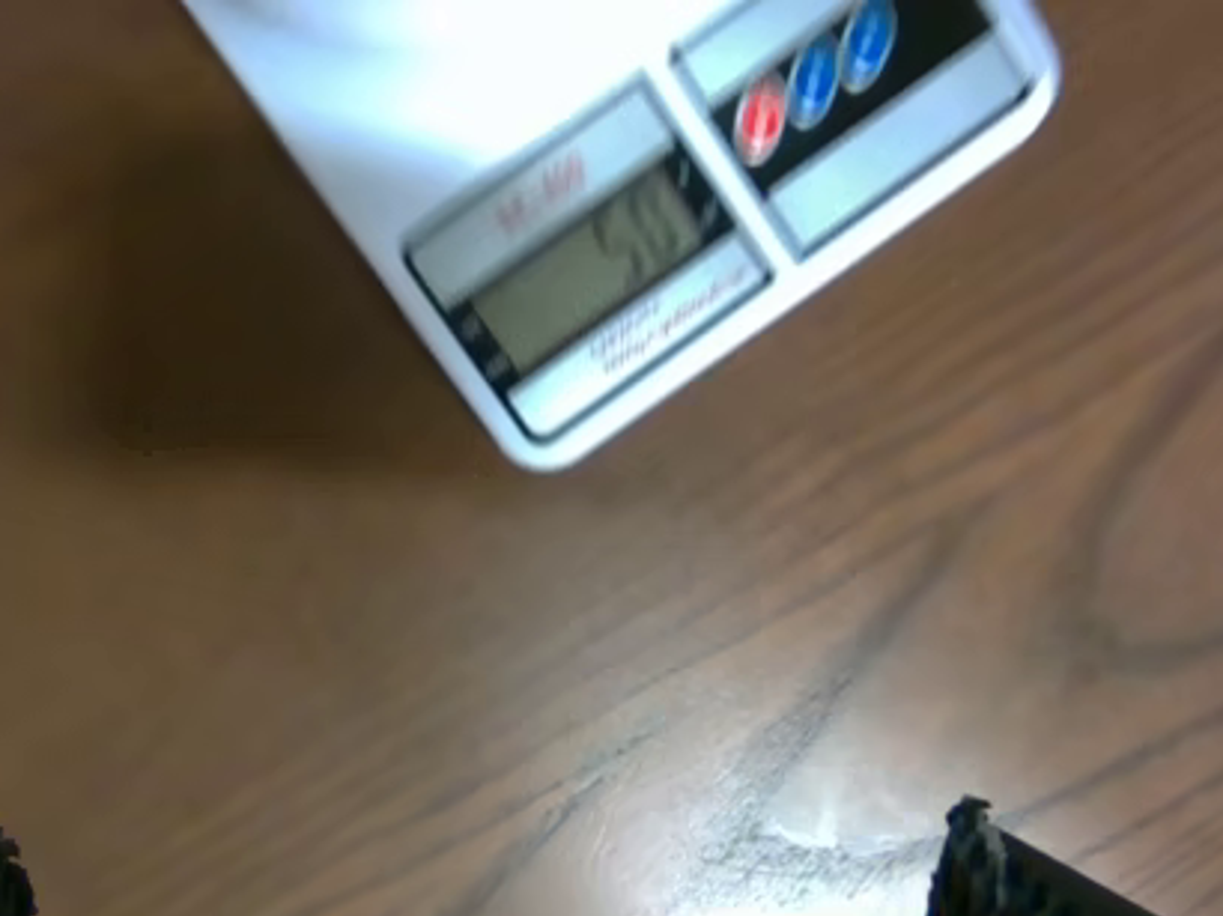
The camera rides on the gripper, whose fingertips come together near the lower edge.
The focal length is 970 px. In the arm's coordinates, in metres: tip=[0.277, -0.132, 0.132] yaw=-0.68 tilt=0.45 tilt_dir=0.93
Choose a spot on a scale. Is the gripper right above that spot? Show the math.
Scale: at (610, 168)
Where the gripper would land: (488, 672)
Error right in the image ≈ 0.027 m
Error up in the image ≈ 0.117 m
Image right, in the arm's axes = (cos(yaw), sin(yaw)) = (cos(-0.68), sin(-0.68)) = (0.778, -0.629)
Image up, in the arm's axes = (-sin(yaw), cos(yaw)) = (0.629, 0.778)
Move = error right × image right + error up × image up = 0.027 × (0.778, -0.629) + 0.117 × (0.629, 0.778) = (0.095, 0.074) m
Target = tip + move = (0.277, -0.132) + (0.095, 0.074) = (0.372, -0.058) m
Length of the move = √(0.095² + 0.074²) = 0.120 m
Lined up (within 0.02 m)? 0.120 ≥ 0.02, so no
